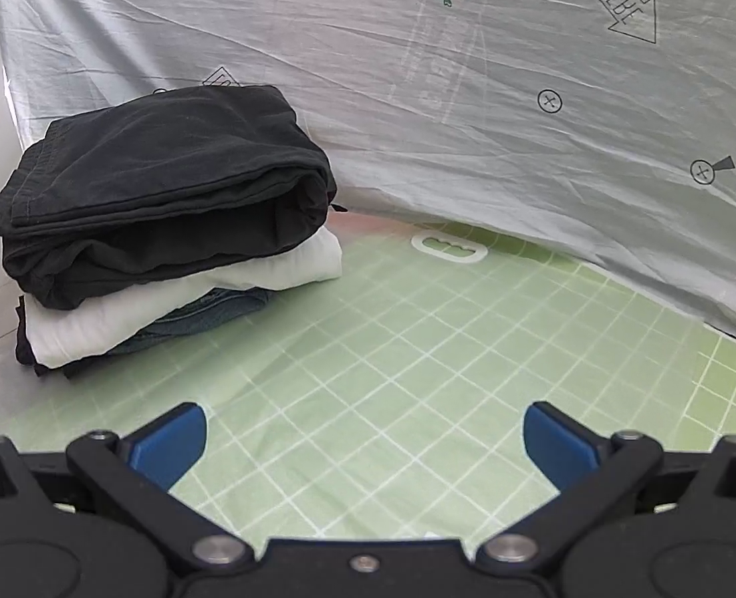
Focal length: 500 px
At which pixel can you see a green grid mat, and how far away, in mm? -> [426, 355], 489 millimeters
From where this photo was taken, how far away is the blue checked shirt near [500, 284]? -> I can't tell, because I don't see any blue checked shirt.
